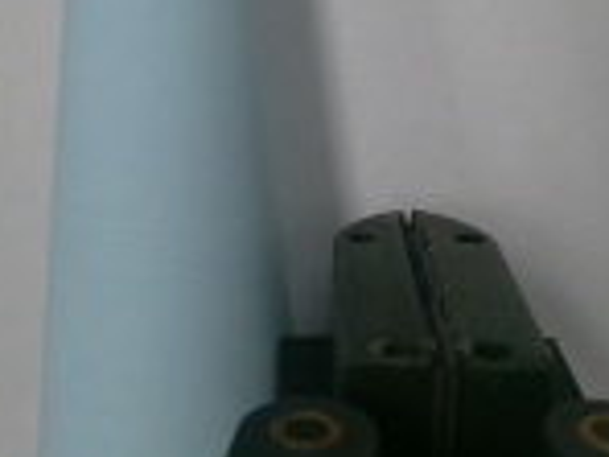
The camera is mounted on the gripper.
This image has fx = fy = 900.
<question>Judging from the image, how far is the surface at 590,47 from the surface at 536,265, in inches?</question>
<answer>1.1</answer>
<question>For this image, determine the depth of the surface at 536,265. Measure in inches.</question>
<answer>4.3</answer>
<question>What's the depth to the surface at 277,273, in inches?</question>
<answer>3.7</answer>
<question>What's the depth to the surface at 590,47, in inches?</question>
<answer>4.4</answer>
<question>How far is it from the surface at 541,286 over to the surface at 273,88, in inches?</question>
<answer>1.7</answer>
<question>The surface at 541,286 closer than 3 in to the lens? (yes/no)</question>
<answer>no</answer>
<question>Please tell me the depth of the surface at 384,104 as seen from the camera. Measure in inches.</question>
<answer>4.5</answer>
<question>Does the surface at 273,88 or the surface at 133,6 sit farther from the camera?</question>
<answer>surface at 273,88</answer>
